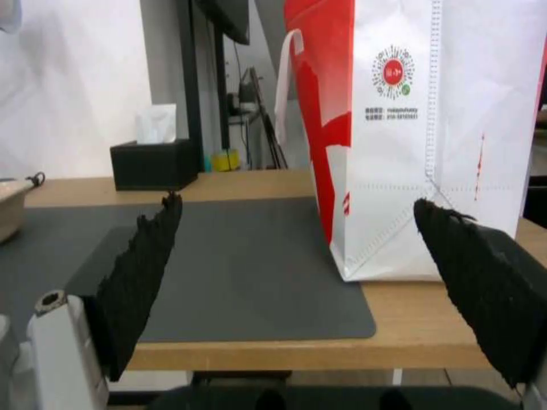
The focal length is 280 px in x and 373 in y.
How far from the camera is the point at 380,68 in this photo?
0.318 meters

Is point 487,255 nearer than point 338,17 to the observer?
Yes

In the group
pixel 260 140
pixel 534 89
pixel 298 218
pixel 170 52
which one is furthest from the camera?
pixel 260 140

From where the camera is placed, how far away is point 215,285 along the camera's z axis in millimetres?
391

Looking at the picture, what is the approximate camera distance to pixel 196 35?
1126 mm

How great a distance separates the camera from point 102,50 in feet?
2.869

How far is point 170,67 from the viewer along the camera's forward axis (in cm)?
102.0

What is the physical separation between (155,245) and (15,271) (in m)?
0.512

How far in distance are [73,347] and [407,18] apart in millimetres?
366

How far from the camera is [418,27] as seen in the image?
31.0 centimetres

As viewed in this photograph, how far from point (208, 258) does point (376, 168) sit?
0.275 m

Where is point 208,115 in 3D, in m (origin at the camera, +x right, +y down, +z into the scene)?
(-0.300, -0.311, 1.287)

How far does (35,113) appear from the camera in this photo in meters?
0.927

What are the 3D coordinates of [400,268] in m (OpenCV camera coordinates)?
(0.163, 0.061, 0.354)

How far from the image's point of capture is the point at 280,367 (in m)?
0.306

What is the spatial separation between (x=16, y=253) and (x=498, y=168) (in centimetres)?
75.1

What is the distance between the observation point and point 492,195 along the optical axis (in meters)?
0.323

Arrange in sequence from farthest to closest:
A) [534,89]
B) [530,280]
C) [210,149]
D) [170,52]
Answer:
1. [210,149]
2. [170,52]
3. [534,89]
4. [530,280]

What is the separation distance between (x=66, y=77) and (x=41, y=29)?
122 millimetres

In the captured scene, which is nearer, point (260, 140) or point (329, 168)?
point (329, 168)

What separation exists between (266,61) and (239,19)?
1.644 meters

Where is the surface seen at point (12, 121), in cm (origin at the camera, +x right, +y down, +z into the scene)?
(-88.6, -21.5, 93.7)

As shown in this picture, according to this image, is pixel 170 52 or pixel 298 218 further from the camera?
pixel 170 52
